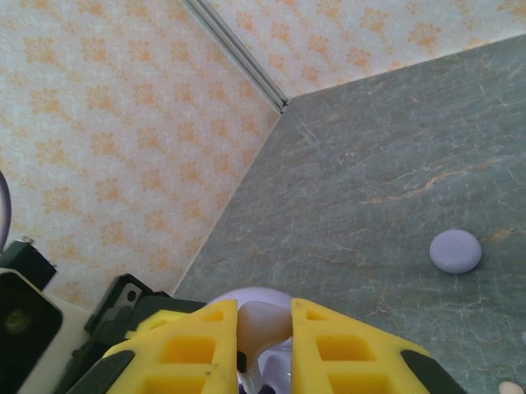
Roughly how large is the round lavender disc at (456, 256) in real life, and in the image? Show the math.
True size ≈ 4.6 cm
Edges: (448, 231), (462, 272)
Size in the image = √((462 − 448)² + (272 − 231)²) = 43 px
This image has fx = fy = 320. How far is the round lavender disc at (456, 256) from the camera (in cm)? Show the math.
Distance from the camera = focal length × true size / size in the image = 320 × 4.6 / 43 = 34.2 cm
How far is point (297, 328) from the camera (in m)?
0.073
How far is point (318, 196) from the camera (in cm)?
56.3
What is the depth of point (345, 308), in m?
0.404
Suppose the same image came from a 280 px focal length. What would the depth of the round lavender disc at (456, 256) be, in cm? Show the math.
Distance from the camera = focal length × true size / size in the image = 280 × 4.6 / 43 = 30.0 cm
